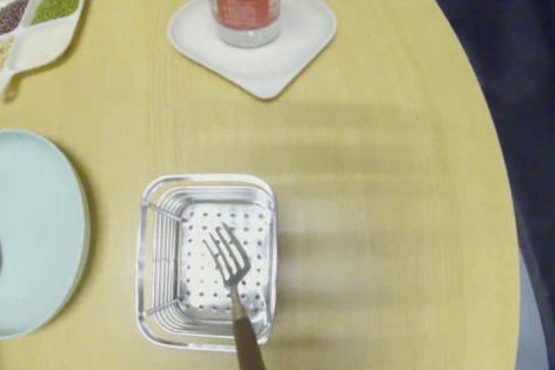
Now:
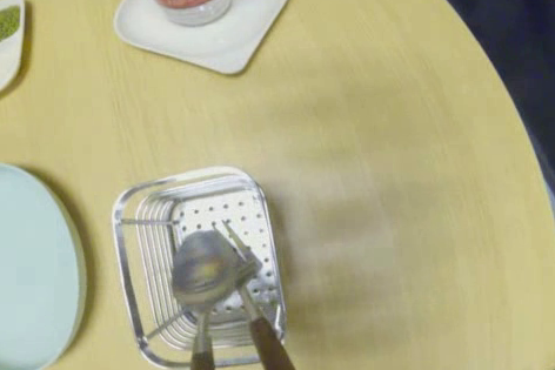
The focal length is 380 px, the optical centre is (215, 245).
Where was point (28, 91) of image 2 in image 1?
[71, 71]
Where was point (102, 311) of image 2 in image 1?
[95, 289]
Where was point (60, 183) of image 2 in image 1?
[81, 162]
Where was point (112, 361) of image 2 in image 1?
[92, 339]
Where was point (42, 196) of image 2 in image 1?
[64, 170]
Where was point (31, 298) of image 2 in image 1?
[23, 267]
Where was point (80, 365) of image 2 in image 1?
[60, 338]
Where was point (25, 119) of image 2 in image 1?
[61, 96]
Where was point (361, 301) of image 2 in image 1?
[335, 325]
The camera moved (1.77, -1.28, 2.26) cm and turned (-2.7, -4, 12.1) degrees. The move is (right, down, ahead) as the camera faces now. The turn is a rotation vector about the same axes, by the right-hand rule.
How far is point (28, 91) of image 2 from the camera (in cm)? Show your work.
Match in image 1: (71, 71)
Lens distortion: too large to triangulate
Estimated depth: about 30.9 cm
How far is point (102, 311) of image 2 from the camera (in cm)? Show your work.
Match in image 1: (95, 289)
Lens distortion: too large to triangulate
Estimated depth: about 29.2 cm
